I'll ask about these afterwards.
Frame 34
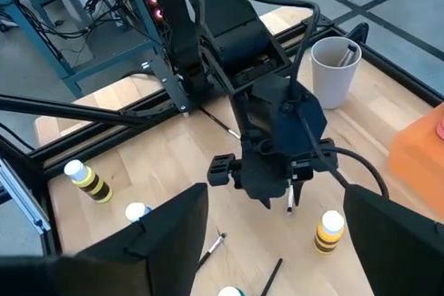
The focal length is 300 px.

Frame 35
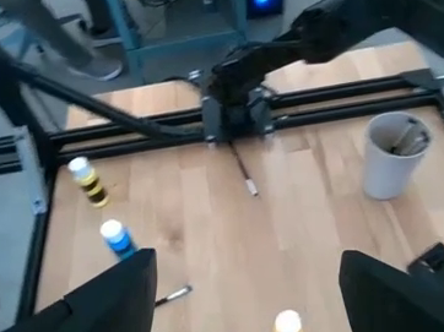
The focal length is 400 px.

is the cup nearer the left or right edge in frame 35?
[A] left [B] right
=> [B]
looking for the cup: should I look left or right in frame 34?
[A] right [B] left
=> [A]
